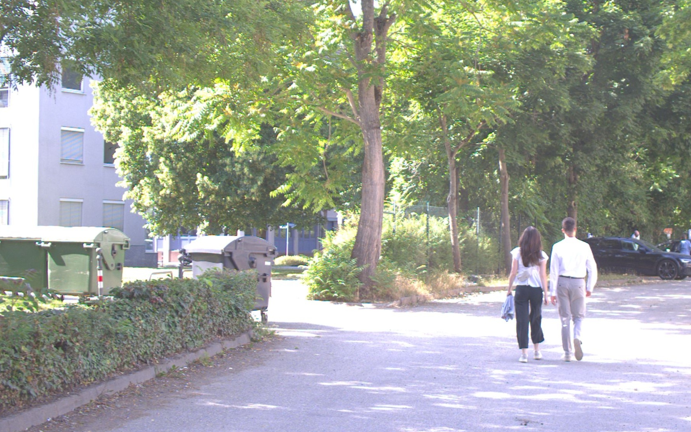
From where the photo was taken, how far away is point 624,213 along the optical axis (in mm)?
54948

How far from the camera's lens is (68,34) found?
1173cm

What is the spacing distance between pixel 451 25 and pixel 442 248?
606cm

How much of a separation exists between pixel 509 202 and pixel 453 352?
95.0 feet

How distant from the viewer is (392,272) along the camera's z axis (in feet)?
88.3

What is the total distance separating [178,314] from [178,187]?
28.0m

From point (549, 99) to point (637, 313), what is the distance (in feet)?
37.6

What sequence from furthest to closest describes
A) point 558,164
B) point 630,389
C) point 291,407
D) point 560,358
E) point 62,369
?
1. point 558,164
2. point 560,358
3. point 630,389
4. point 291,407
5. point 62,369

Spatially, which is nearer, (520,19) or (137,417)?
(137,417)

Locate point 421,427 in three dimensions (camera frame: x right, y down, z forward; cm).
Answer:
(61, 170, 1076)

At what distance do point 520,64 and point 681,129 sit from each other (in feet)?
34.5

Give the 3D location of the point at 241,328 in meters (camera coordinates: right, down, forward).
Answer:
(-1.34, 1.45, 17.21)

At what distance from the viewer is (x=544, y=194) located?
156ft

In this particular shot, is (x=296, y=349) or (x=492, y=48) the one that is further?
(x=492, y=48)

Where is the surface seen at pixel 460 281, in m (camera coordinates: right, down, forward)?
(2.67, 1.52, 30.96)

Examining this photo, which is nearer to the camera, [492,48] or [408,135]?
[492,48]

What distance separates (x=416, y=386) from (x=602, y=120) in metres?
25.1

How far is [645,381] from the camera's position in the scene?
48.3 feet

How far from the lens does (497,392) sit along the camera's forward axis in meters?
13.2

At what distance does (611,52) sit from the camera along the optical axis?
38387 millimetres

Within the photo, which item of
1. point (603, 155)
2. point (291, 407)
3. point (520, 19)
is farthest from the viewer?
point (603, 155)

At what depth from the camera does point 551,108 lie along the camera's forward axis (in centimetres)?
3644

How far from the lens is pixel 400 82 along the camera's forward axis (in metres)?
30.8
